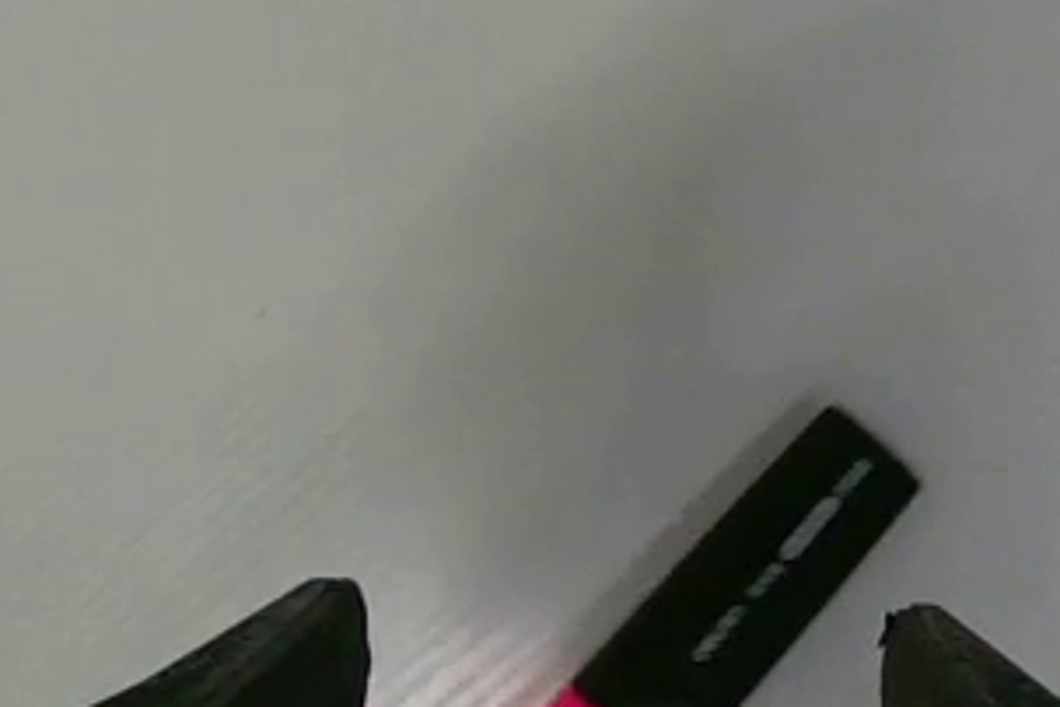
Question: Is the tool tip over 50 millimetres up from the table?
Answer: Yes

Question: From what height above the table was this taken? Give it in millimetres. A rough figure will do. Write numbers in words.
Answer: Two hundred sixty-six millimetres

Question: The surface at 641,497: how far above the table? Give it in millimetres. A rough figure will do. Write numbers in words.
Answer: Zero millimetres

